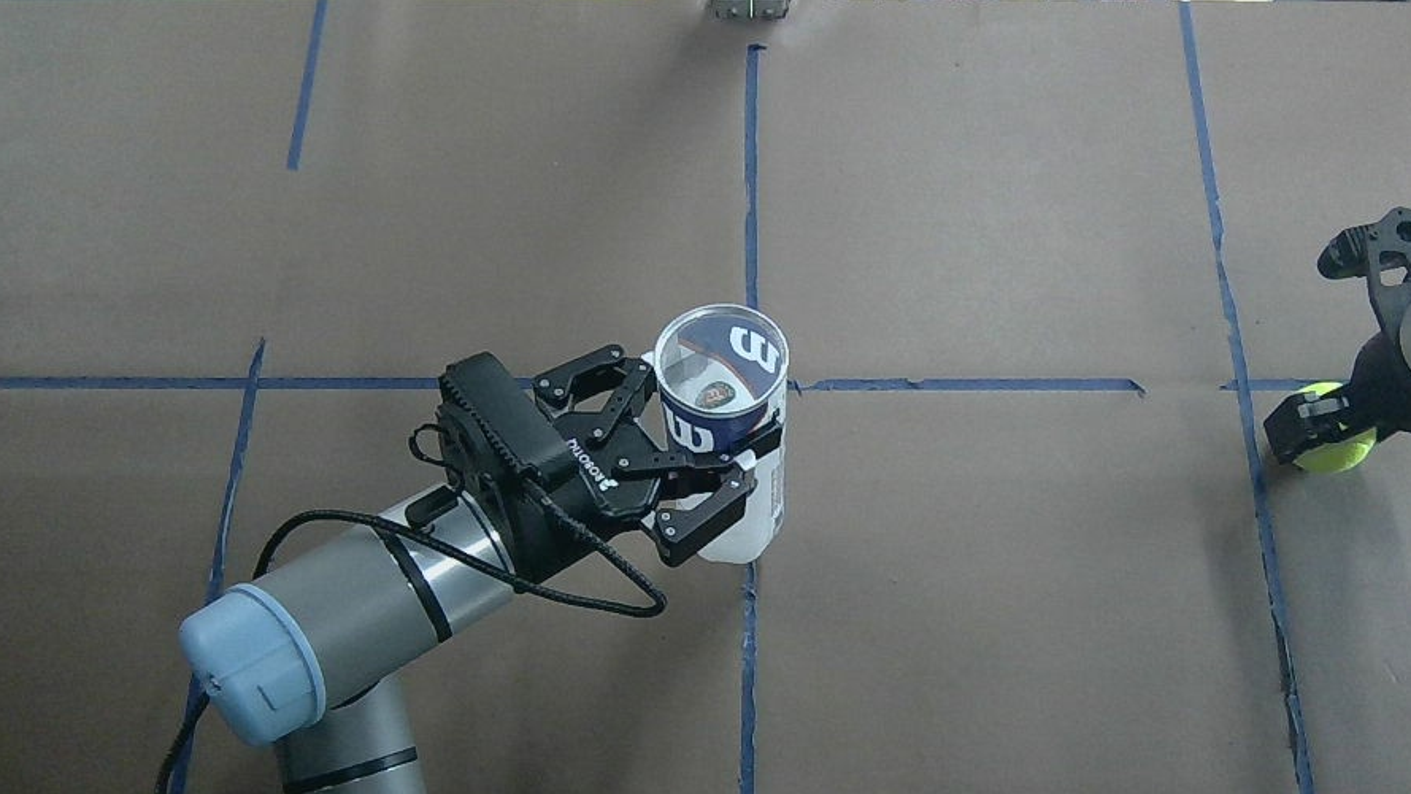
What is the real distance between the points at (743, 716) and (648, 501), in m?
0.242
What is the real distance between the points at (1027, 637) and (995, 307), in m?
0.285
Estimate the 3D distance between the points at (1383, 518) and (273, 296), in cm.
90.8
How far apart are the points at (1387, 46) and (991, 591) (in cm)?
66.3
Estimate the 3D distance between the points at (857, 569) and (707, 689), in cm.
14.6
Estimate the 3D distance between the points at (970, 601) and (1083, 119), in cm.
46.4
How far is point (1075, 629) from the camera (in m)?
0.825
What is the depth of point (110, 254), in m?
0.935
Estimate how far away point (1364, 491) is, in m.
0.864
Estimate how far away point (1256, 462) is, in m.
0.876
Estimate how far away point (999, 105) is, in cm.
99.7
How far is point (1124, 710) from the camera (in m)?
0.806
